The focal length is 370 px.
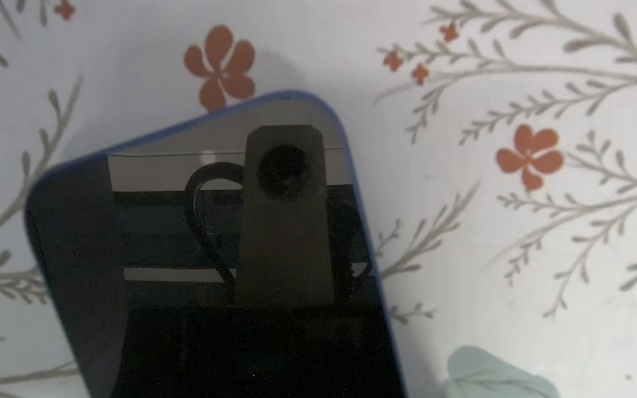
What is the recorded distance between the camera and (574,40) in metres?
0.09

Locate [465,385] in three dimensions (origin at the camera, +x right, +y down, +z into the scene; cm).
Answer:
(3.8, 4.6, 9.6)

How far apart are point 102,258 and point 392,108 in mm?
77

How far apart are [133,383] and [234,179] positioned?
2.15 inches

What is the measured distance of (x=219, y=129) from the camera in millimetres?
85

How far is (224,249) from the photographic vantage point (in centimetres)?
8.5

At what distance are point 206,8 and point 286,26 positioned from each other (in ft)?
0.06

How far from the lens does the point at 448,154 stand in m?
0.09

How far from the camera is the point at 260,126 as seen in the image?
3.39 inches

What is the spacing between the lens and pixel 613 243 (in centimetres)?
9.8

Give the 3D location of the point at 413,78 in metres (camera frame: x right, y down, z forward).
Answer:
(0.021, -0.025, 0.091)

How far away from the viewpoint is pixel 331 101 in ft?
0.29

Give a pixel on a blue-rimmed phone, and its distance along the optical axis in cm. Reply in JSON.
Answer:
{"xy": [238, 313], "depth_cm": 8.6}

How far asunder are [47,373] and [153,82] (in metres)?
0.07

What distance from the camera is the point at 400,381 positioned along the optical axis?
0.09 metres
